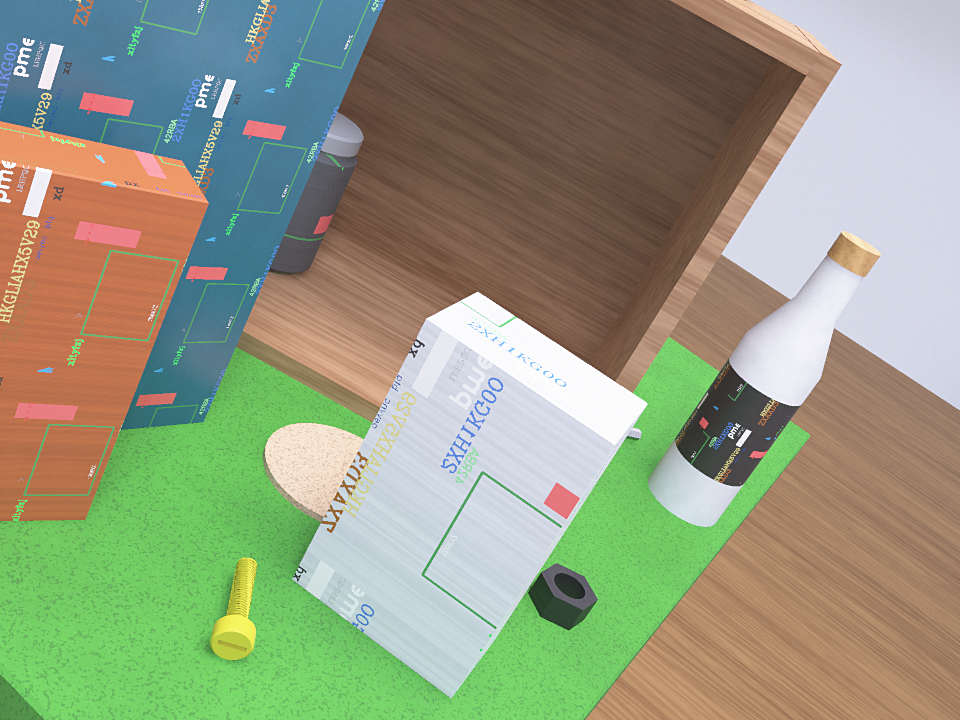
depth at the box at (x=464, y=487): 48.1cm.
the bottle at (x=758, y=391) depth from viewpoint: 73.4cm.
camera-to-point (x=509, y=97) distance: 80.7cm.
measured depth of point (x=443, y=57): 80.6cm.
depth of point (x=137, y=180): 41.5cm.
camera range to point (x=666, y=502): 78.2cm.
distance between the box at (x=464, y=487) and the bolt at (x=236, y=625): 11.6cm.
